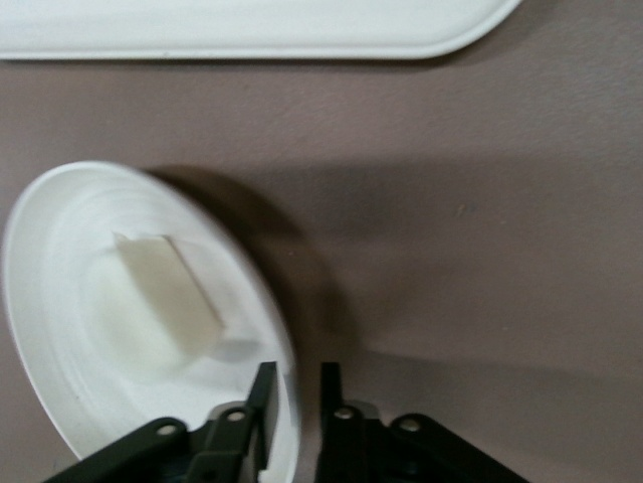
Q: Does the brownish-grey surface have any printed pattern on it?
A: No, it looks plain, with just shadows and a few tiny specks.
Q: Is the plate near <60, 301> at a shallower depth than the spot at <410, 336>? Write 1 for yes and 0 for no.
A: 0
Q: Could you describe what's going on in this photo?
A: A black gripper reaches in from the bottom, with one finger overlapping the rim of a round white dish that holds a pale, blocky item. Part of another white object with a rounded corner shows along the top. Everything is set against a brownish-grey surface with soft shadows.
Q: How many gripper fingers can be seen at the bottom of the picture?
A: Two fingers.
